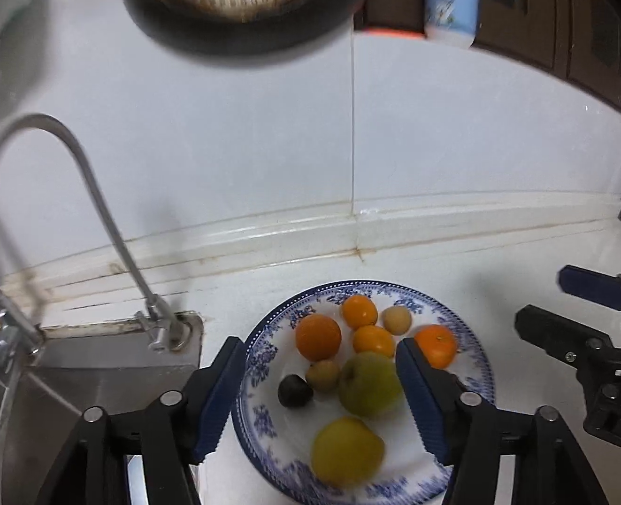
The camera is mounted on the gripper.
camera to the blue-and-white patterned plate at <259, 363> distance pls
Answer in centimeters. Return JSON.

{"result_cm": 22.9}

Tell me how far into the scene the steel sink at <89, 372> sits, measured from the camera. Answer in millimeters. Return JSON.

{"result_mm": 245}

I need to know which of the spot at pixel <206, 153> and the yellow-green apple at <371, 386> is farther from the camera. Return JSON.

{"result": "spot at pixel <206, 153>"}

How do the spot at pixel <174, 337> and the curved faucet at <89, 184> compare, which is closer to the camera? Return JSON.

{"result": "curved faucet at <89, 184>"}

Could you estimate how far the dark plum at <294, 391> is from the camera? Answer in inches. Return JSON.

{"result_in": 7.8}

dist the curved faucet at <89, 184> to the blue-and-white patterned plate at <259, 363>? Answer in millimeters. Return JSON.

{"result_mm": 198}

